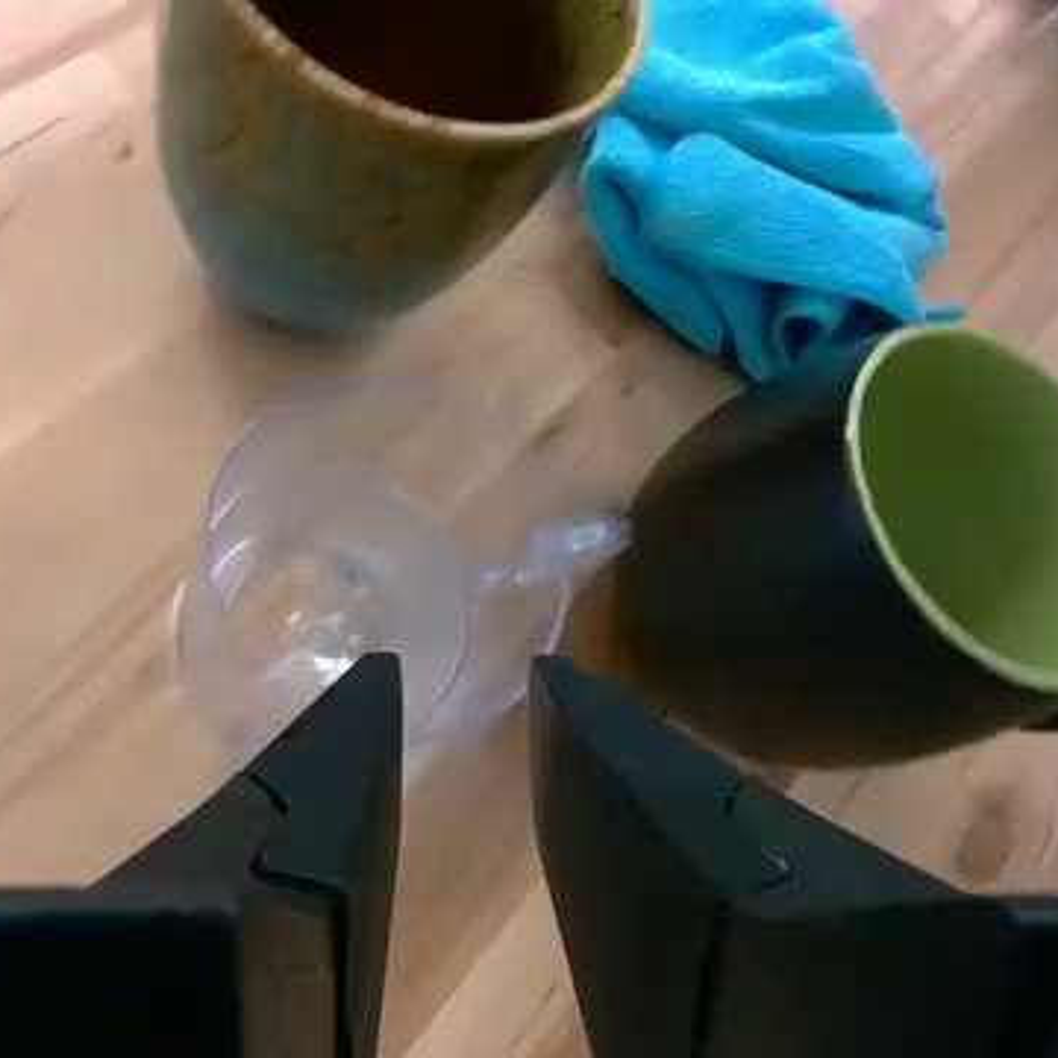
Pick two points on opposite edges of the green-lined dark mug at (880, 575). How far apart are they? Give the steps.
Real size ≈ 9.1 cm
Opposite edges: (845, 361), (911, 755)
Size in the image = √((911 - 845)² + (755 - 361)²) = 399 px
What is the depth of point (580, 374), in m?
0.315
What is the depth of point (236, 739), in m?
0.245
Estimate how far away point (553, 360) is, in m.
0.313
